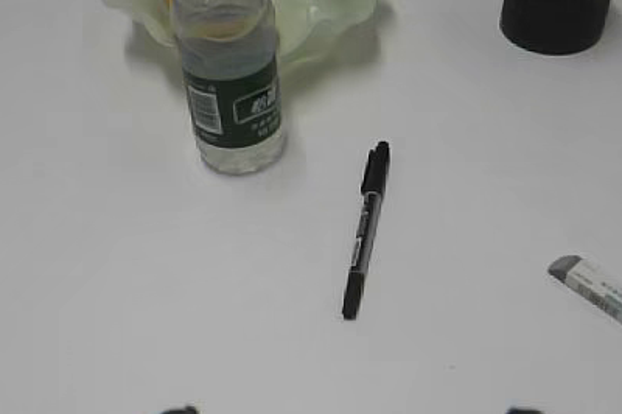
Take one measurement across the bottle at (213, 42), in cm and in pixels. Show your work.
True span ≈ 5.7 cm
Edges: (179, 50), (274, 29)
Apparent span = √((274 - 179)² + (50 - 29)²) = 97 px
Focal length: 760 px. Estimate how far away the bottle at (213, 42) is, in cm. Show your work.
Distance from the camera = focal length × true span / apparent span = 760 × 5.7 / 97 = 44.7 cm
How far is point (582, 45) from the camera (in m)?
0.569
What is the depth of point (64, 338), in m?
0.423
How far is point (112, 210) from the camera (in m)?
0.486
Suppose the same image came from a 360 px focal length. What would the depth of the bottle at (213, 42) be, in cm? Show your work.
Distance from the camera = focal length × true span / apparent span = 360 × 5.7 / 97 = 21.2 cm
